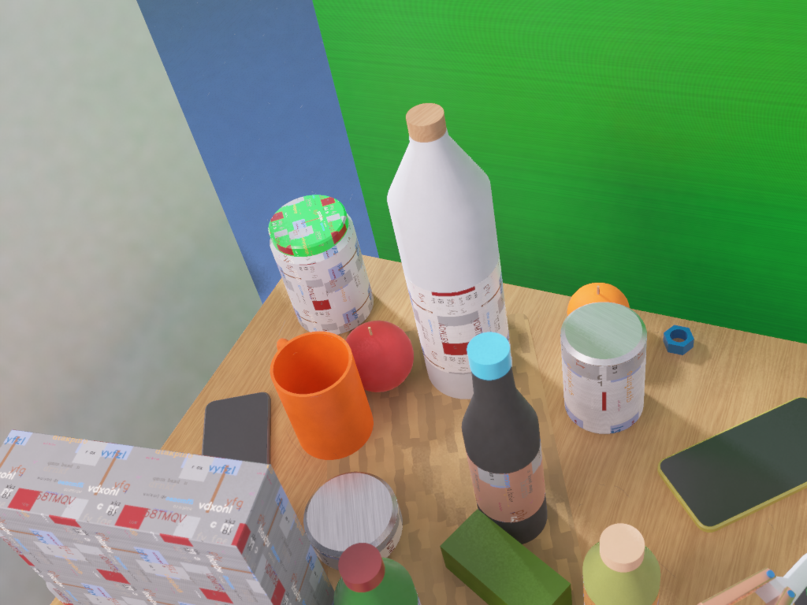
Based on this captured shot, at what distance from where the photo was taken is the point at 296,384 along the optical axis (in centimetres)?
86.3

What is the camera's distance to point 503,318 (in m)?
0.829

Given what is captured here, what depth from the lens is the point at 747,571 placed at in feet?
2.337

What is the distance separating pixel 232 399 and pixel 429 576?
29.3cm

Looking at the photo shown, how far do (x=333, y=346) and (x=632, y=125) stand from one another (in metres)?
0.406

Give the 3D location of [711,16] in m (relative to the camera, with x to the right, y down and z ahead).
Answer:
(0.289, -0.268, 0.824)

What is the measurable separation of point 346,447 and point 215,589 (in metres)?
0.288

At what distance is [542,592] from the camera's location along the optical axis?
689mm

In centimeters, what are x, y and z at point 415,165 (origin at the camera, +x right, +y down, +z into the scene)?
(1.0, -10.9, 69.9)

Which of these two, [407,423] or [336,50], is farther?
[336,50]

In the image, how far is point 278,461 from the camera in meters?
0.865

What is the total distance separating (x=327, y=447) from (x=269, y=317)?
0.219 meters

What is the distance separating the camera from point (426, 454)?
33.06 inches

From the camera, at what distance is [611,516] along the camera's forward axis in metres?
0.765

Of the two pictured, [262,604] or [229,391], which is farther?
[229,391]

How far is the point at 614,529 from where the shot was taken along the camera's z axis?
0.609 m

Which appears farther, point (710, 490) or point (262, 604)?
point (710, 490)
